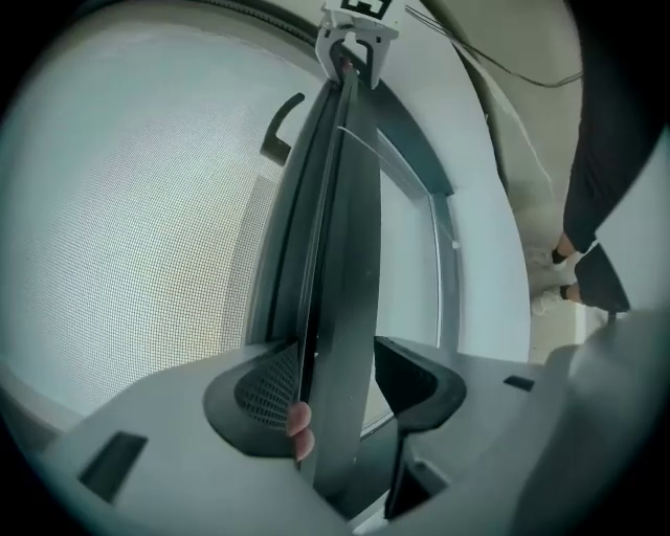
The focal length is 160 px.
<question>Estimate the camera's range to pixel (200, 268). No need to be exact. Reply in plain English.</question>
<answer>Somewhere near 121 mm.</answer>
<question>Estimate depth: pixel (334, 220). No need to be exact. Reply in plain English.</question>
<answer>About 115 mm from the camera.</answer>
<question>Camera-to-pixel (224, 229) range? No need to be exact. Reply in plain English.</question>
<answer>Roughly 139 mm from the viewpoint.</answer>
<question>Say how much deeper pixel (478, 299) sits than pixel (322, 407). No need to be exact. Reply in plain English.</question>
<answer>by 407 mm</answer>
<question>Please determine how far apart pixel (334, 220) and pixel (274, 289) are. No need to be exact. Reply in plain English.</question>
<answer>Just about 64 mm.</answer>
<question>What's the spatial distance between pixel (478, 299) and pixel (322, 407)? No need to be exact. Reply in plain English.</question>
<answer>Estimated: 712 mm.</answer>
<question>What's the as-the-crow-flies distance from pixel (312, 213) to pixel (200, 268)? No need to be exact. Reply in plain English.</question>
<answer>Straight line: 118 mm.</answer>
